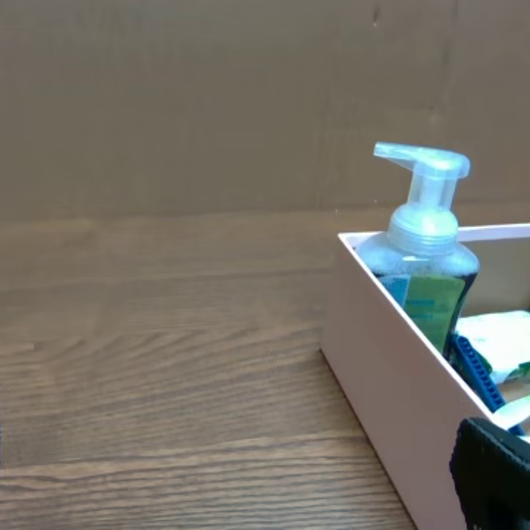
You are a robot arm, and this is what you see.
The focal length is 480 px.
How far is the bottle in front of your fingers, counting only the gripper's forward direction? About 0.204 m along the axis.
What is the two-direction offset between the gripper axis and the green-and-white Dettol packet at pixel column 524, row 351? The in-plane displacement from the gripper axis to the green-and-white Dettol packet at pixel column 524, row 351 amounts to 0.222 m to the right and 0.137 m down.
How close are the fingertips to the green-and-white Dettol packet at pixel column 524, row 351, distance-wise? The green-and-white Dettol packet at pixel column 524, row 351 is 0.339 m away.
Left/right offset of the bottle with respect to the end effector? Around 0.128 m to the right.
